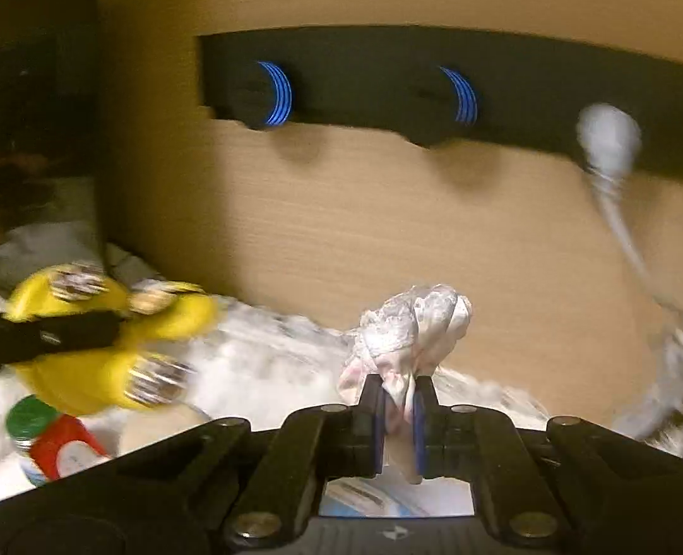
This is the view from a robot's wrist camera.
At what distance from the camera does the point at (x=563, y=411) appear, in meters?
I'd say 0.389 meters.
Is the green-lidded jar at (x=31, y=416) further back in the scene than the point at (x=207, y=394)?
no
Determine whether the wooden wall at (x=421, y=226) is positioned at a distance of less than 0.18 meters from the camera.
no
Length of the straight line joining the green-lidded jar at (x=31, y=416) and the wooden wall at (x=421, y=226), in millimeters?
~418 millimeters
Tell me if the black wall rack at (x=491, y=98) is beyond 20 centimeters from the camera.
yes
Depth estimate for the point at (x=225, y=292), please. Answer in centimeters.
52.9 centimeters.
